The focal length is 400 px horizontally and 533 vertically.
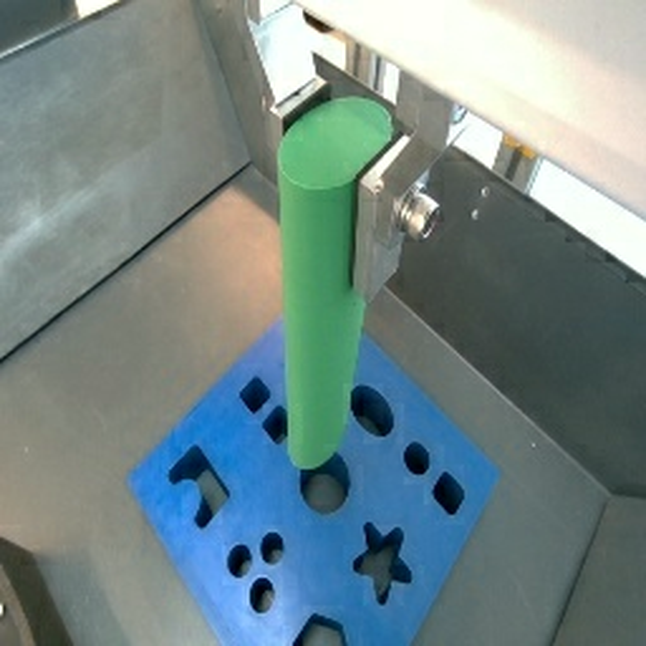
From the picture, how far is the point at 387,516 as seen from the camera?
32.4 cm

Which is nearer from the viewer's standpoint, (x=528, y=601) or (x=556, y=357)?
(x=528, y=601)

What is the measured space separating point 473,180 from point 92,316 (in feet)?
1.44

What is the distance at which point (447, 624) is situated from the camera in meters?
0.33

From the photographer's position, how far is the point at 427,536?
0.32m

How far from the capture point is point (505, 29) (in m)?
0.07

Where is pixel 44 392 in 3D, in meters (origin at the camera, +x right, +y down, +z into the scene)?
(-0.294, 0.057, 0.422)

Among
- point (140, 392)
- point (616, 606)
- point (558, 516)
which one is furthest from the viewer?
point (140, 392)

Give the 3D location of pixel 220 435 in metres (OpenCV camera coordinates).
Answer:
(-0.085, 0.076, 0.352)

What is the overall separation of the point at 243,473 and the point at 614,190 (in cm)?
31.5

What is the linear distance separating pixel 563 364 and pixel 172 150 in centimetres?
49.2

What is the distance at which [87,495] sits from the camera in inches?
14.80

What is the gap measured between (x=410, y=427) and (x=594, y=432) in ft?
0.60

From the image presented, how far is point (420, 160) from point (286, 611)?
27.4 centimetres

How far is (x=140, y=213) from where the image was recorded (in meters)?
0.50

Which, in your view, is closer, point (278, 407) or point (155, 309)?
point (278, 407)

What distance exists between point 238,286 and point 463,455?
29.4 centimetres

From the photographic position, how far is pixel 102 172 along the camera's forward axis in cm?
46.2

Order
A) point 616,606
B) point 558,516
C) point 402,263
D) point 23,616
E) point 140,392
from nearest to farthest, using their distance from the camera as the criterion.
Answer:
point 23,616, point 616,606, point 558,516, point 140,392, point 402,263

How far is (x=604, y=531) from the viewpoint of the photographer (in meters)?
0.36

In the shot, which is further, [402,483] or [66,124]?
[66,124]

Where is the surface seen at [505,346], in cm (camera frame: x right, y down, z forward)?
(19.9, 1.9, 41.0)

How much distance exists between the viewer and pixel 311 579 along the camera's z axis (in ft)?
0.99
